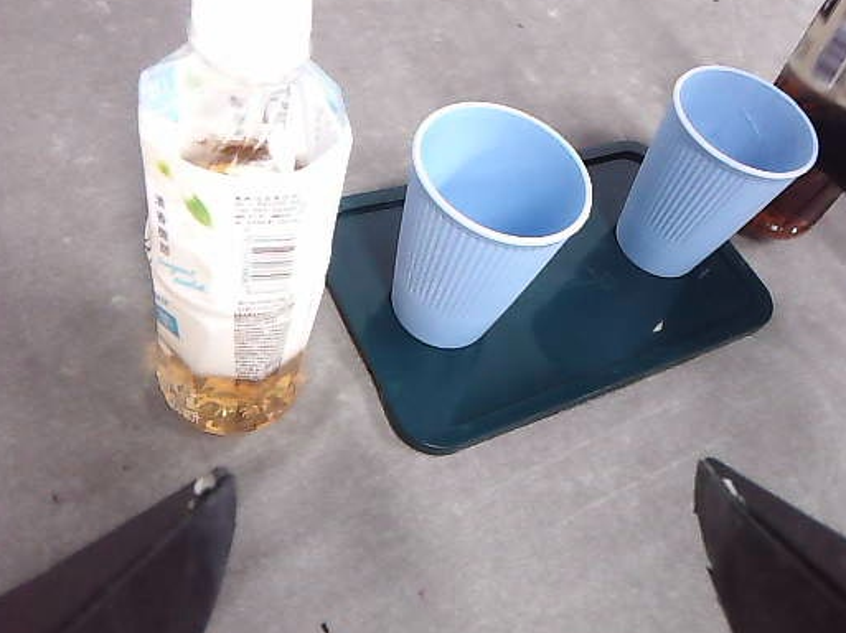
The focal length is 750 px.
Turning the image 90 degrees clockwise, in which half would the tray at (596, 325) land, bottom or top?
=> bottom
Want the label at (236, 243) closer to the image centre? Push it from which side, right or left?
=> left
To centre the label at (236, 243) in the photo, should the camera be panned left or right?
=> left
